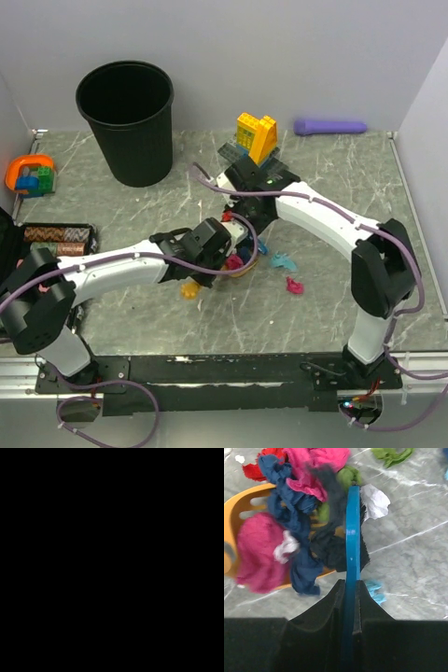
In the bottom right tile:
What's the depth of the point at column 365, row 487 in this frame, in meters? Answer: 0.191 m
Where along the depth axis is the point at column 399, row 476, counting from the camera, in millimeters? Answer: 199 mm
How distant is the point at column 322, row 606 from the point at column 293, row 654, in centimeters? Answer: 6.0 cm
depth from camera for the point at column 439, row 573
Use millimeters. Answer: 257 mm
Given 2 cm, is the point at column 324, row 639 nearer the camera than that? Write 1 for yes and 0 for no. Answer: 0
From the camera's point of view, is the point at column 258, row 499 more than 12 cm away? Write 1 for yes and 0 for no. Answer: 1
